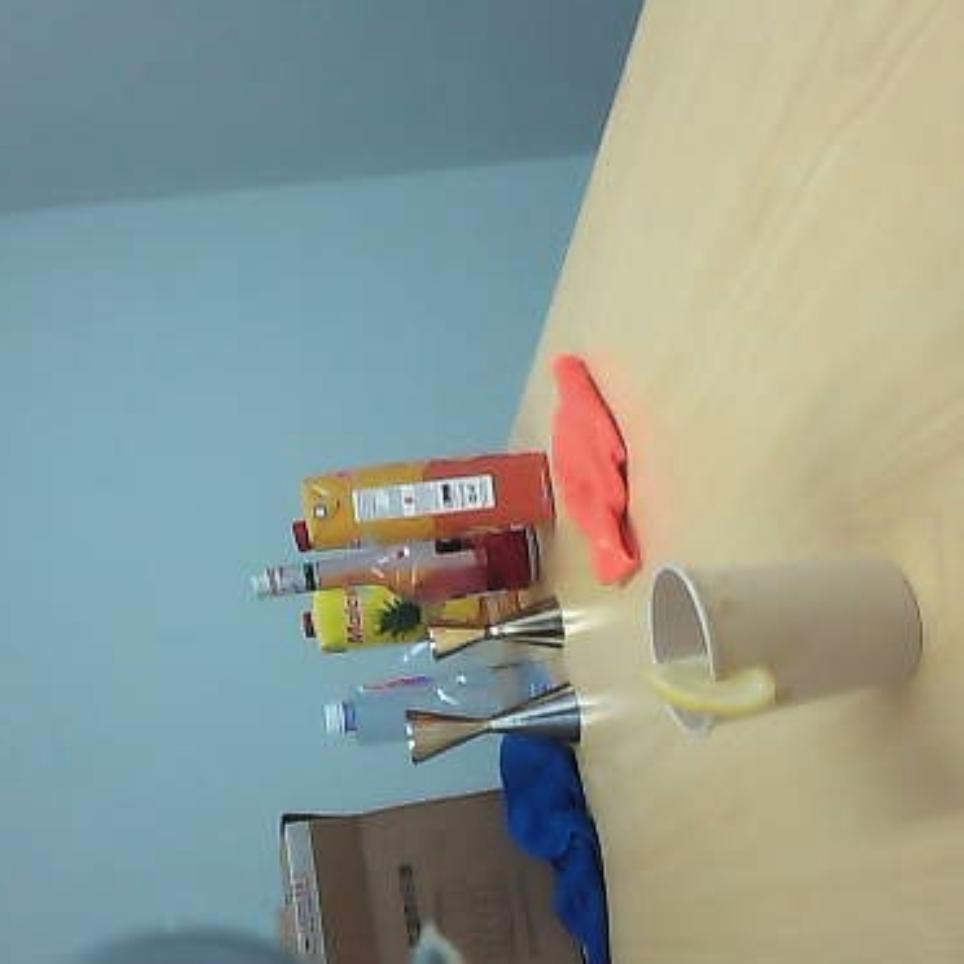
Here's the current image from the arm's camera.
real length of the beige cup: 4.4 inches.
estimated width of the beige cup: 2.2 inches.
camera depth of the cardboard box: 50.3 inches.
the beige cup depth from viewpoint: 18.7 inches.
